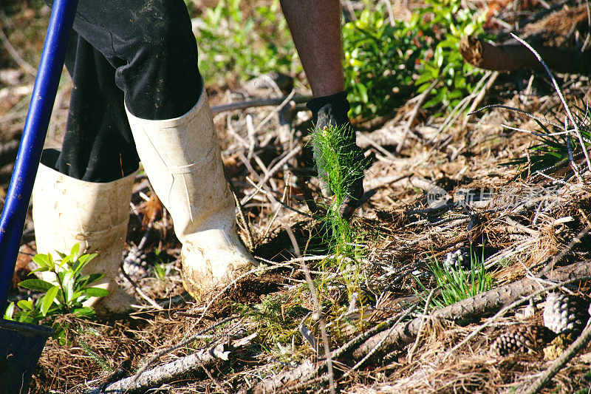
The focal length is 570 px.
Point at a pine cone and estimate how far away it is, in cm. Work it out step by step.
Location: (522, 340)
Edge pixels: (490, 347), (553, 333)
Span in the image = sqrt((553 - 490)^2 + (347 - 333)^2) = 65 px
Physical span: about 9.5 cm
Depth = focal length * physical span / span in the image = 570 * 9.5 / 65 = 83.3 cm
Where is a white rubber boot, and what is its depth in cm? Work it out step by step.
Location: (193, 194)
Edge pixels: (170, 119), (221, 284)
Span in the image = sqrt((221 - 170)^2 + (284 - 119)^2) = 173 px
Physical span: about 32.4 cm
Depth = focal length * physical span / span in the image = 570 * 32.4 / 173 = 106.8 cm
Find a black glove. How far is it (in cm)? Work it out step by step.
Location: (340, 121)
Edge pixels: (329, 96), (349, 216)
Span in the image = sqrt((349 - 329)^2 + (216 - 96)^2) = 122 px
Physical span: about 22.7 cm
Depth = focal length * physical span / span in the image = 570 * 22.7 / 122 = 106.1 cm
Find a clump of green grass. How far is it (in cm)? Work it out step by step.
Location: (458, 281)
Edge pixels: (419, 296), (488, 273)
Span in the image = sqrt((488 - 419)^2 + (296 - 273)^2) = 73 px
Physical span: about 11.7 cm
Depth = focal length * physical span / span in the image = 570 * 11.7 / 73 = 91.4 cm
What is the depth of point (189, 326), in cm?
107.0
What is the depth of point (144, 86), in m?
0.95
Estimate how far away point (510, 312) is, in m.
0.88
